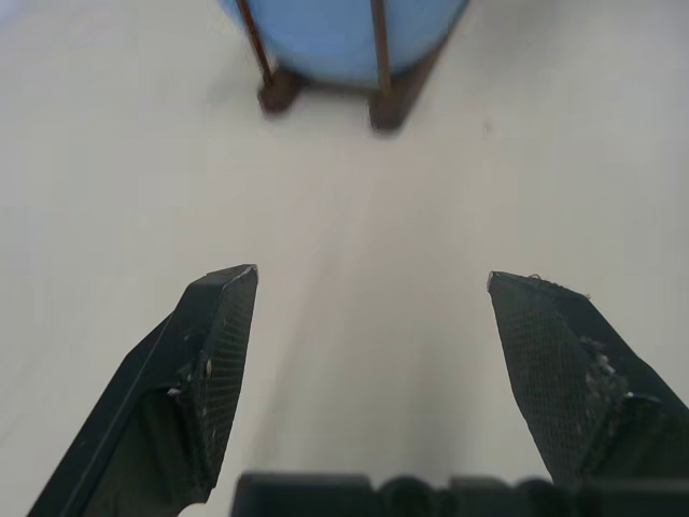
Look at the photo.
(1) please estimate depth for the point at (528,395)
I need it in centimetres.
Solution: Roughly 8.3 centimetres from the viewpoint.
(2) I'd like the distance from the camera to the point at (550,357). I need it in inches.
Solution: Roughly 2.9 inches.
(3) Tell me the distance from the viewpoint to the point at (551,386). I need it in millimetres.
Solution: Its depth is about 75 millimetres.
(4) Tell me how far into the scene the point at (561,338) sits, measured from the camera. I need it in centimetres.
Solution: 7.1 centimetres from the camera.
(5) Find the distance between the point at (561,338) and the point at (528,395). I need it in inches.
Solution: About 0.7 inches apart.
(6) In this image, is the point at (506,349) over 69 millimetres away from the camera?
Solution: Yes.
